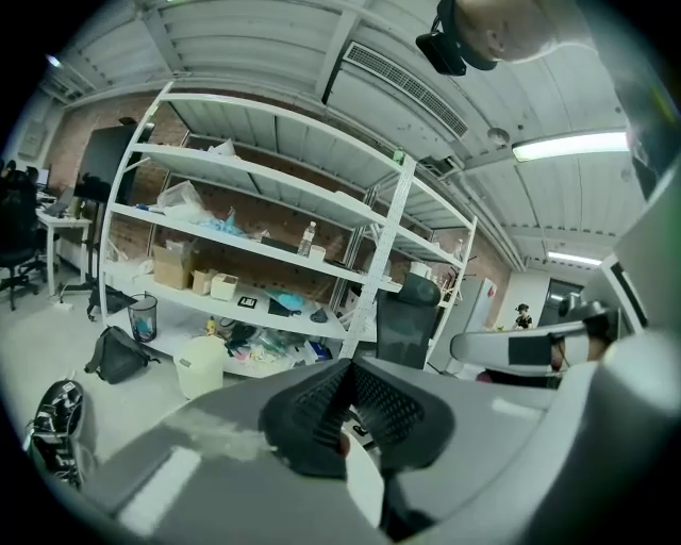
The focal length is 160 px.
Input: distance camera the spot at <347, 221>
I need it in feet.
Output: 4.4 feet.
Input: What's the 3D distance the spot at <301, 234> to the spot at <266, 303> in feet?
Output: 2.3 feet.
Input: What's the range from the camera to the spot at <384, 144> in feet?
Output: 4.6 feet.
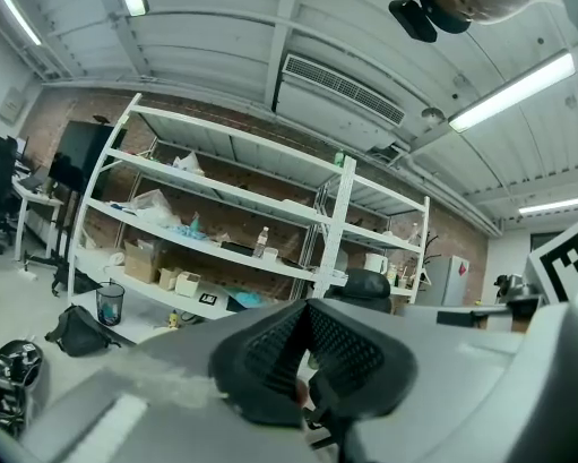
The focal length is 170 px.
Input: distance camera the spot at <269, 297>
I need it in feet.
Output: 5.7 feet.
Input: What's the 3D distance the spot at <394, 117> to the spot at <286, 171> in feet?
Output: 3.8 feet.
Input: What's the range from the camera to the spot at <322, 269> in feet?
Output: 3.9 feet.
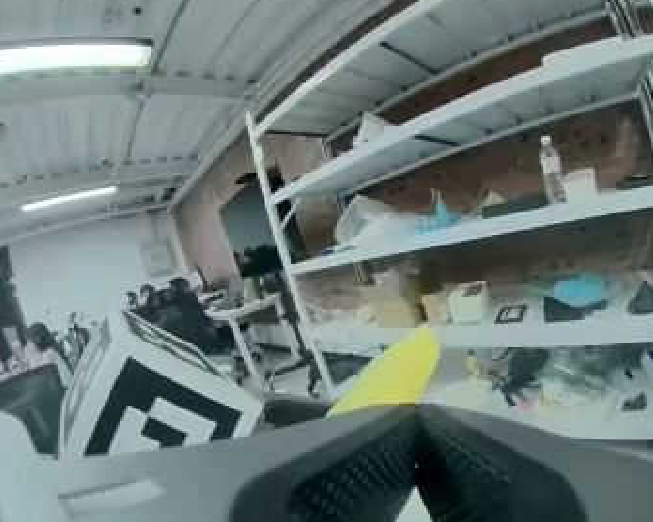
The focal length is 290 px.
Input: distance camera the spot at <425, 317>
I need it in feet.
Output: 4.3 feet.
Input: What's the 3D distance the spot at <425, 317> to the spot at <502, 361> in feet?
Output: 1.7 feet.
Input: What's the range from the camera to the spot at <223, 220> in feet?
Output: 9.1 feet.
